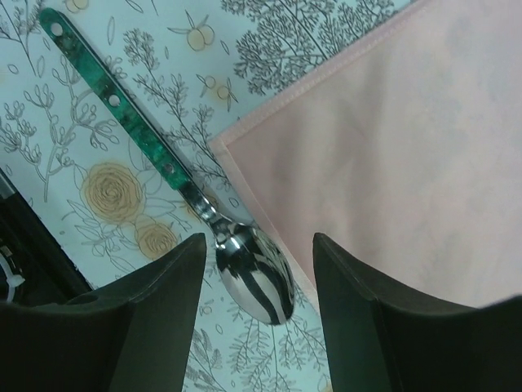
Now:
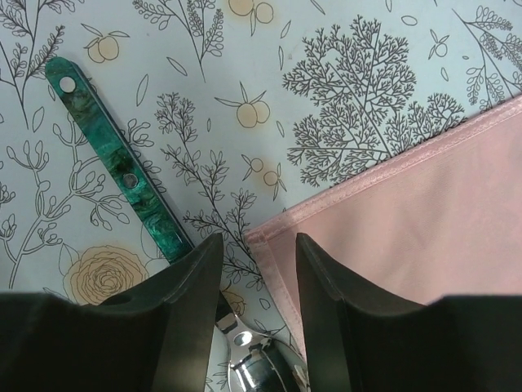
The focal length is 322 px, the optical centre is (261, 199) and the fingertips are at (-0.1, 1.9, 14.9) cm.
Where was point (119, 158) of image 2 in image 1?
[103, 84]
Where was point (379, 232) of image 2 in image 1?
[324, 130]
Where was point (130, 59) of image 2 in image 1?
[98, 5]
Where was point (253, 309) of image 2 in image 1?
[224, 207]
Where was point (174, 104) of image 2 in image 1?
[137, 38]
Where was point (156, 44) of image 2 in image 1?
out of view
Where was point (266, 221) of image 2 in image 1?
[224, 130]
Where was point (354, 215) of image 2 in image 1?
[299, 117]
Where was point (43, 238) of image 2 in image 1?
[61, 161]
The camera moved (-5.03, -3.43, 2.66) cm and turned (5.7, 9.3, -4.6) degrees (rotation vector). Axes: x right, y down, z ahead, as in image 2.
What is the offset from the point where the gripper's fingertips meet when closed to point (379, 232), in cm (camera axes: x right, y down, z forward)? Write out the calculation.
In image 1: (324, 130)
Lens distortion: small
Without the rotation = (324, 130) rotated by (-5.7, -9.3, 4.6) degrees = (274, 167)
Parallax in x = 274 − 379 = -105 px
Pixels from centre = 274 − 261 = 13 px
Depth = (focal length × move right − pixels from centre × move ahead) / parallax = (322 × (-5.03) − 13 × 2.66) / (-105) = (-1619.66 − 34.58) / (-105) = -1654.24 / (-105) = 15.8 cm
Right of the camera = (x − centre x) × depth / focal length = (379 − 261) × 15.8 / 322 = 5.8 cm
Down from the camera = (y − centre y) × depth / focal length = (232 − 199) × 15.8 / 322 = 1.6 cm
Offset = (right, down, depth) − fingertips = (5.8, 1.6, 15.8) − (-0.1, 1.9, 14.9) = (5.9, -0.3, 0.9) cm
Between the fingers? no
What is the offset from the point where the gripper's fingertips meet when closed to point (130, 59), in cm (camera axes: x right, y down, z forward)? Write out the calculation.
In image 1: (98, 5)
Lens distortion: small
Without the rotation = (98, 5) rotated by (-5.7, -9.3, 4.6) degrees = (54, 16)
Parallax in x = 54 − 130 = -76 px
Pixels from centre = 54 − 261 = -207 px
Depth = (focal length × move right − pixels from centre × move ahead) / parallax = (322 × (-5.03) − (-207) × 2.66) / (-76) = (-1619.66 − (-550.62)) / (-76) = -1069.04 / (-76) = 14.1 cm
Right of the camera = (x − centre x) × depth / focal length = (130 − 261) × 14.1 / 322 = -5.7 cm
Down from the camera = (y − centre y) × depth / focal length = (59 − 199) × 14.1 / 322 = -6.1 cm
Offset = (right, down, depth) − fingertips = (-5.7, -6.1, 14.1) − (-0.1, 1.9, 14.9) = (-5.6, -8.0, -0.8) cm
Between the fingers? no
